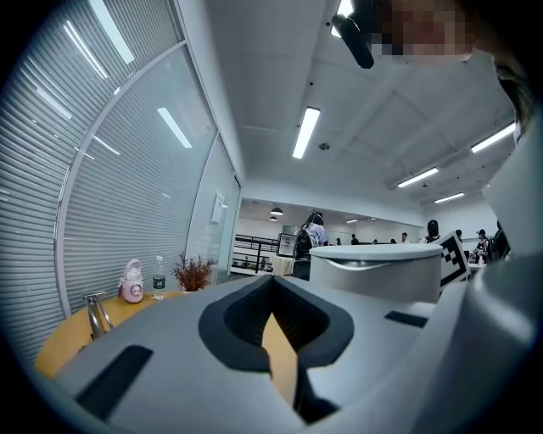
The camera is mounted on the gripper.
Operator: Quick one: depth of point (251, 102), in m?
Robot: I'd say 1.958 m.
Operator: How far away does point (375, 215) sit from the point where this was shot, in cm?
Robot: Point (375, 215) sits about 357.1 cm away.
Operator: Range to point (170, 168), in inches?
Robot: About 30.4 in from the camera.
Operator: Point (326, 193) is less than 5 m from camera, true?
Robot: yes
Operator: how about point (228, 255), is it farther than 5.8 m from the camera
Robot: no
